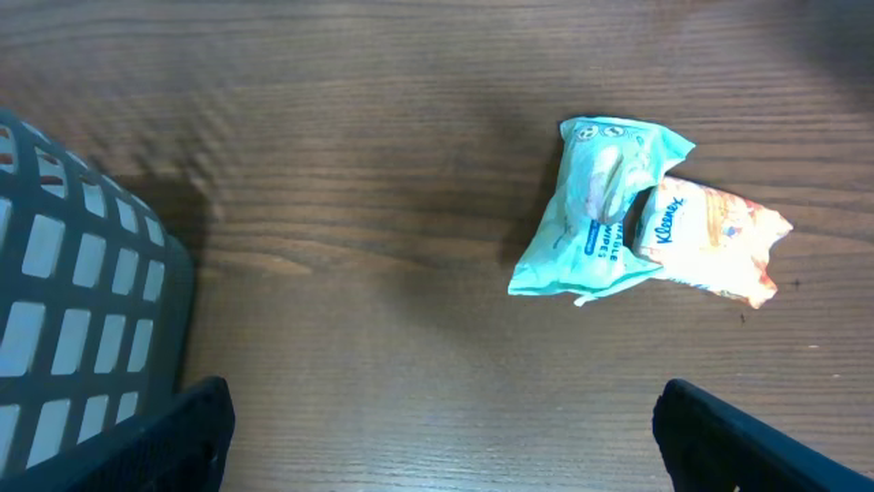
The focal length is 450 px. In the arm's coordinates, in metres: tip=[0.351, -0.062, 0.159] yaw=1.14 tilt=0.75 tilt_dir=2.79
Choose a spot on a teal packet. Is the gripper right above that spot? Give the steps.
Teal packet: pixel (620, 155)
Going straight down, the gripper lands at: (459, 389)
Offset right in the image ≈ 0.089 m
Offset up in the image ≈ 0.123 m
Image right, in the arm's axes = (cos(yaw), sin(yaw)) = (cos(1.14), sin(1.14)) = (0.418, 0.909)
Image up, in the arm's axes = (-sin(yaw), cos(yaw)) = (-0.909, 0.418)
Move = offset right * image right + offset up * image up = 0.089 * (0.418, 0.909) + 0.123 * (-0.909, 0.418) = (-0.075, 0.132) m
New position = tip + move = (0.351, -0.062) + (-0.075, 0.132) = (0.276, 0.070) m
Length of the move = sqrt((-0.075)^2 + 0.132^2) = 0.152 m
Lined up (within 0.02 m)? 0.152 >= 0.02, so no
